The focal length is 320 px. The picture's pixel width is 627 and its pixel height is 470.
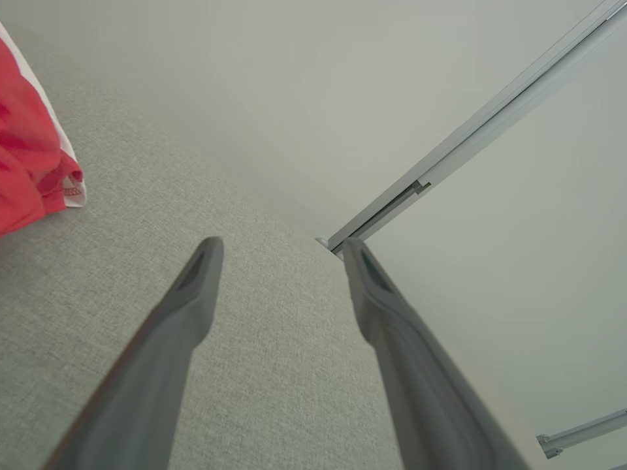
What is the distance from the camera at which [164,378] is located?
64 mm

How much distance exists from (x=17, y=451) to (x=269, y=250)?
251 millimetres

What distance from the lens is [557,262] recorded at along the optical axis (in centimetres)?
78.0

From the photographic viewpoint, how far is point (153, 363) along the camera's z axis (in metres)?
0.064

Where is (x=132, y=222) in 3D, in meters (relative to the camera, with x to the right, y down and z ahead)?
(-0.142, -0.010, 0.242)

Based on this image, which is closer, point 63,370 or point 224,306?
point 63,370

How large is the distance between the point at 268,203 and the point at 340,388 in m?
0.254

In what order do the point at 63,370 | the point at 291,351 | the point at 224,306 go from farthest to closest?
the point at 291,351, the point at 224,306, the point at 63,370

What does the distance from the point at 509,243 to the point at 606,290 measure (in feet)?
0.956

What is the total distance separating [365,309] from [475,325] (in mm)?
949

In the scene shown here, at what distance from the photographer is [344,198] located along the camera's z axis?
742 millimetres

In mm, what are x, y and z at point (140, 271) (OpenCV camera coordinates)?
(-122, 26, 220)

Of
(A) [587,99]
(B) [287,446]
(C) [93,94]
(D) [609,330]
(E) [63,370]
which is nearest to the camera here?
(E) [63,370]

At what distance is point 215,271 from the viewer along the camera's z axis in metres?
0.093

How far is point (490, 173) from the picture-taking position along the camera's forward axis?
27.11 inches

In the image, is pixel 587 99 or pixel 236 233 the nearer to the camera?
pixel 236 233

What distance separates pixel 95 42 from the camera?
60.1 cm

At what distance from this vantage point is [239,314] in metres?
0.257

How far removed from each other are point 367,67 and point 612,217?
2.048ft

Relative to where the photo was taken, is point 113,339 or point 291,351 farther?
point 291,351

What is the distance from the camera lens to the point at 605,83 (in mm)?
586

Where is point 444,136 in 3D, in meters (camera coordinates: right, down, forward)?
(0.263, -0.200, 0.656)
